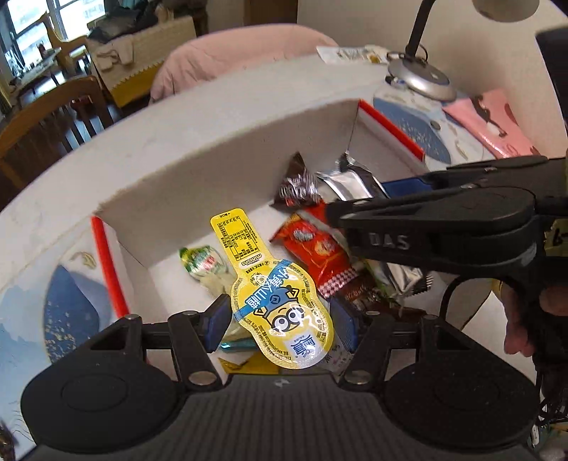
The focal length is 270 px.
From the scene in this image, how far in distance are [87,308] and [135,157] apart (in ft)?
0.756

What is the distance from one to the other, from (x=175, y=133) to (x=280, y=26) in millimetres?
449

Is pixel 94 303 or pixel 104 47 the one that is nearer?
pixel 94 303

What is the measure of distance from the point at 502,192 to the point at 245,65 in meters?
0.649

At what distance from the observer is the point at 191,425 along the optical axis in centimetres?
4.3

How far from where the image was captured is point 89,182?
32.7cm

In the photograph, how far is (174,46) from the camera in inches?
51.79

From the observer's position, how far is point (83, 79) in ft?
1.678

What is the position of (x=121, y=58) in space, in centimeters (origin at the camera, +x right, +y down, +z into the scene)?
(-98.4, -109.9, 113.4)

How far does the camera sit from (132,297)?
0.525ft

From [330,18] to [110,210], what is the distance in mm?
1022

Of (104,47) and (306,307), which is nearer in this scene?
(306,307)

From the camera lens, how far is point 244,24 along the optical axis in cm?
156.1

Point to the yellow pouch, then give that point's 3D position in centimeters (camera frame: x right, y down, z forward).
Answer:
[280, 312], at (-0.1, 4.2, 14.5)

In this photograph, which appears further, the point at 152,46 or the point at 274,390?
the point at 152,46

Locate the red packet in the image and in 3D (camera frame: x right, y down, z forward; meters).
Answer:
(319,255), at (0.031, 0.015, 0.218)

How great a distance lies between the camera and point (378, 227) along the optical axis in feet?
0.331

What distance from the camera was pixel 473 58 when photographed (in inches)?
17.41

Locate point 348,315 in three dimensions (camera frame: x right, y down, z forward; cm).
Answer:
(2.9, 3.4, 11.0)
